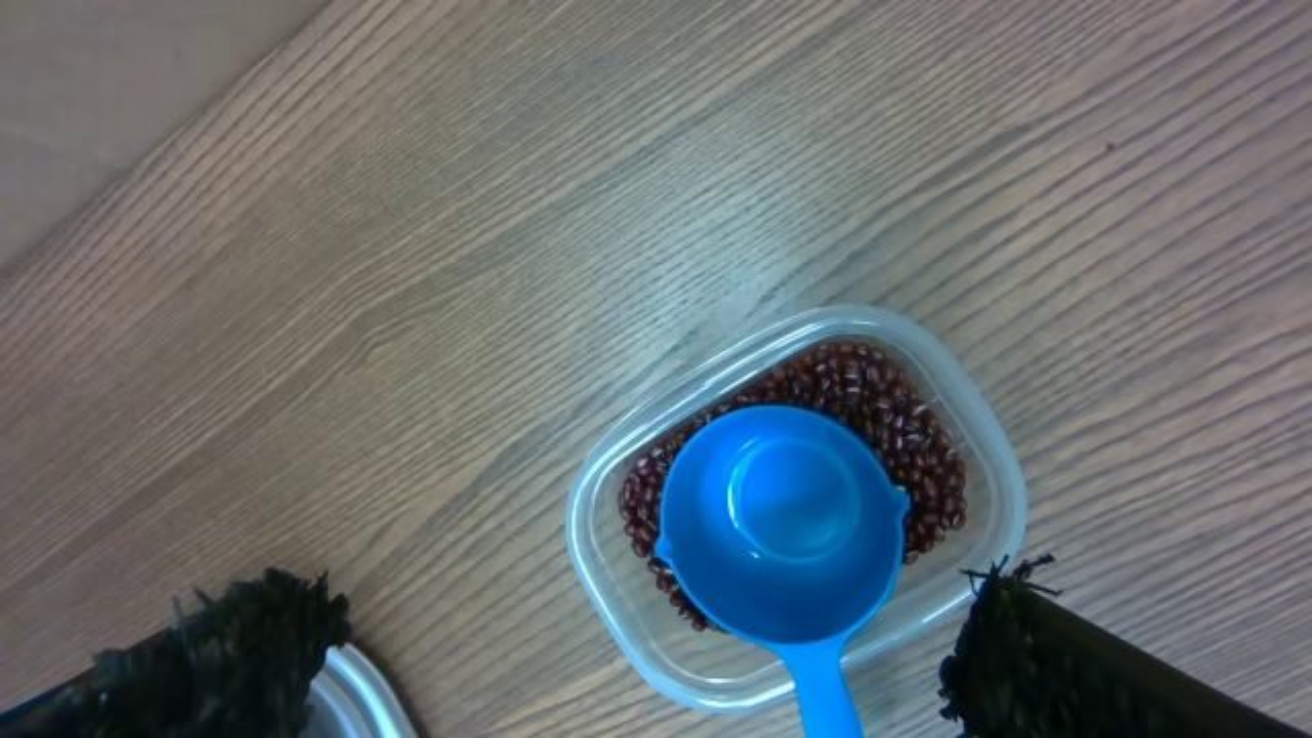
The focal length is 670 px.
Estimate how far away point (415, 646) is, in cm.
35.1
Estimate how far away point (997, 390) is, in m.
0.292
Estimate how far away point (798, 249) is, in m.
0.309
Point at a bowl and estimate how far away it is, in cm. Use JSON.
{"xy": [708, 669], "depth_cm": 25.8}
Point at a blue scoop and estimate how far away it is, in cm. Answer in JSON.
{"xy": [786, 505], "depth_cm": 27.1}
